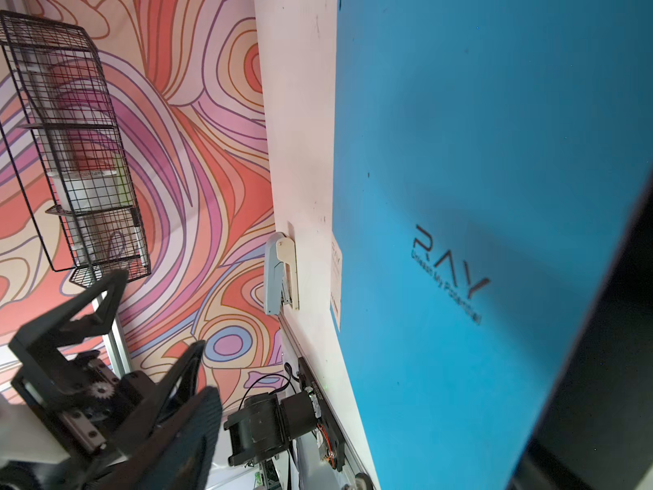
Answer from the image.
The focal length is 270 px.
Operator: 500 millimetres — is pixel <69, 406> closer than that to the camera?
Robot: Yes
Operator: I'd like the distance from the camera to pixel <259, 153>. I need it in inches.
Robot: 26.2 inches
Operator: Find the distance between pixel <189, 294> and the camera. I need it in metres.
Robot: 0.686 metres
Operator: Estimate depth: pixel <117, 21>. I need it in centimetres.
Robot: 52.5 centimetres
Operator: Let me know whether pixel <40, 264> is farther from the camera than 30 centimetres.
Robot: Yes
